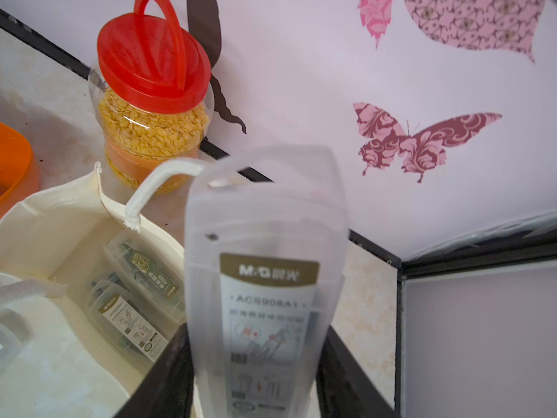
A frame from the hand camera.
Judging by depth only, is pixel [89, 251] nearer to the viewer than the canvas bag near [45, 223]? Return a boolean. false
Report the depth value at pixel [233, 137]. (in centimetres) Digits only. 46.4
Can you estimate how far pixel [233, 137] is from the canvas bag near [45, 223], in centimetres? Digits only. 32.4
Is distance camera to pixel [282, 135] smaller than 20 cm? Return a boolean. false
